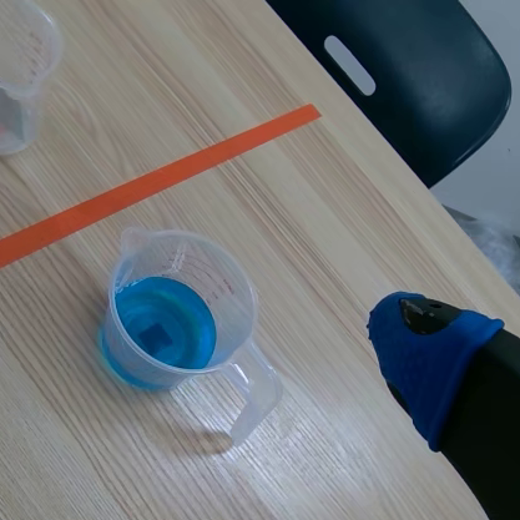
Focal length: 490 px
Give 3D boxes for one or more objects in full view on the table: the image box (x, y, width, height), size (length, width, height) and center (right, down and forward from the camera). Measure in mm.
1. clear plastic measuring cup: [101, 228, 181, 217], [157, 91, 85], [-39, 55, 332] mm

